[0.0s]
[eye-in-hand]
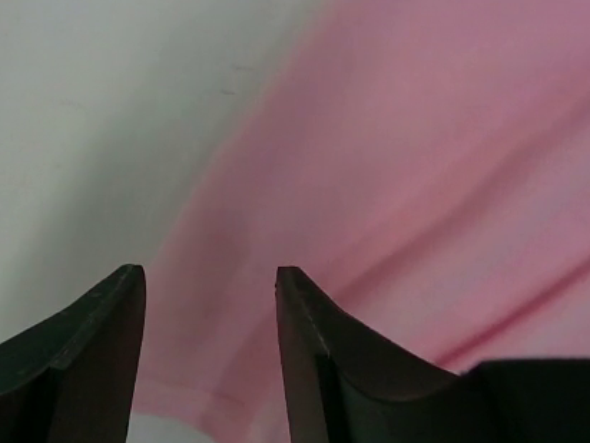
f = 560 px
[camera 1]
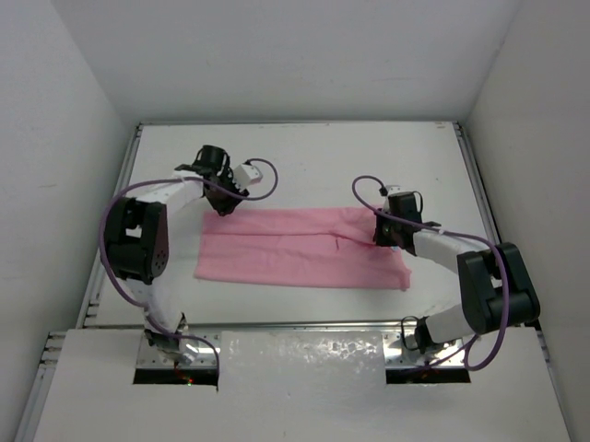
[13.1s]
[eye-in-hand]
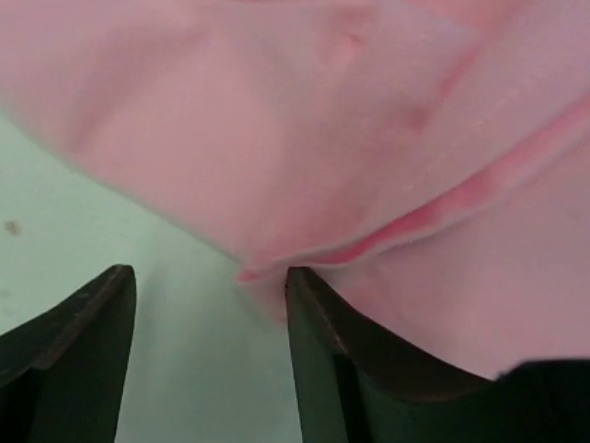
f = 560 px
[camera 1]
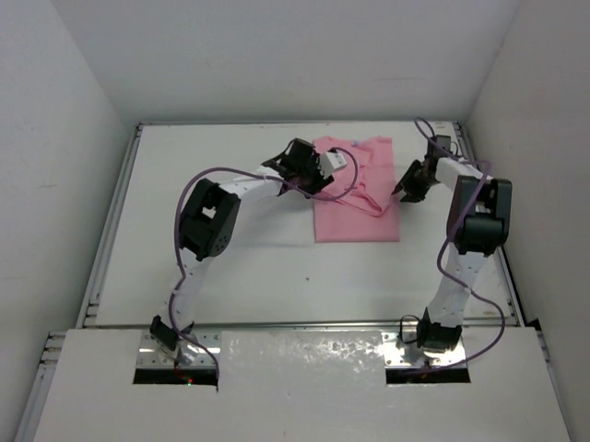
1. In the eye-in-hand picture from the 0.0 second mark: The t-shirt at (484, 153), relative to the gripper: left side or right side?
right
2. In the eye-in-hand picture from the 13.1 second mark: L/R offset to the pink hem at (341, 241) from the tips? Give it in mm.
right by 37
